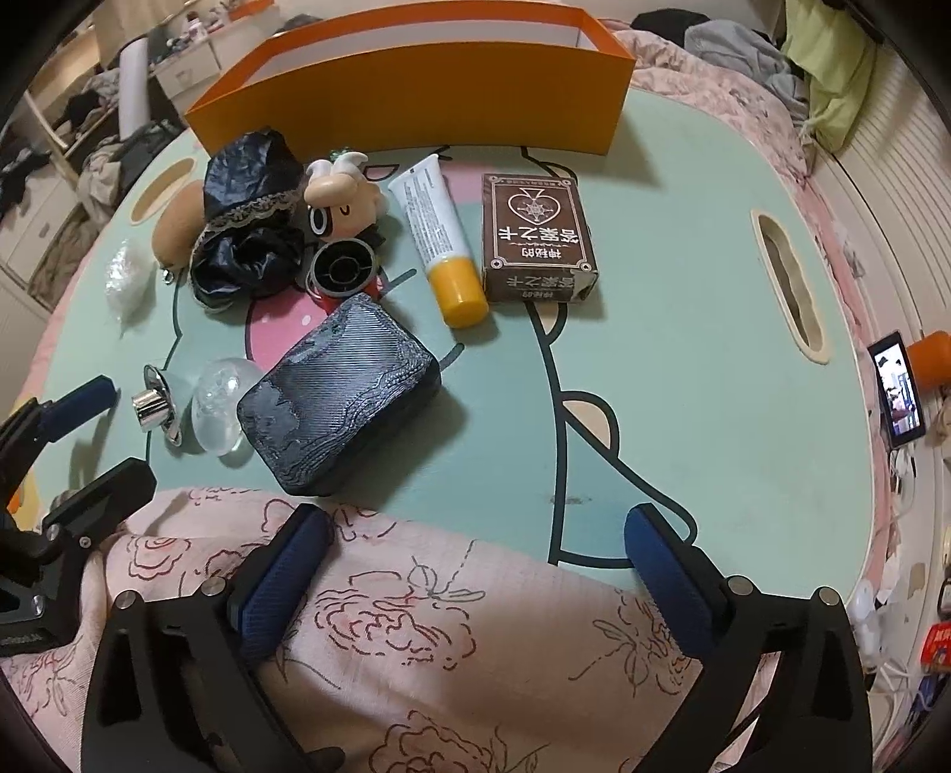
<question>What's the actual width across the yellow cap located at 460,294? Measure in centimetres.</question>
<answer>1.6 cm</answer>
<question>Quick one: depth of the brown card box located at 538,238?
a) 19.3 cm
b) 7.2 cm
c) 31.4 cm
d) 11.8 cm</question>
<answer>d)</answer>
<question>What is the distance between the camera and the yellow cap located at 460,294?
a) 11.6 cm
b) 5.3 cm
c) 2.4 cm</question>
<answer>a)</answer>
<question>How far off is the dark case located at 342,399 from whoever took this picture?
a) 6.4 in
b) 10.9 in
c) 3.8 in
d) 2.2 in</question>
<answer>c)</answer>
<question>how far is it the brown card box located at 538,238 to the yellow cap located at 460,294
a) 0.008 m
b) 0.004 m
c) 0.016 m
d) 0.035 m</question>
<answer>d)</answer>
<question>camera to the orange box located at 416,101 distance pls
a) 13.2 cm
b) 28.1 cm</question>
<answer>a)</answer>
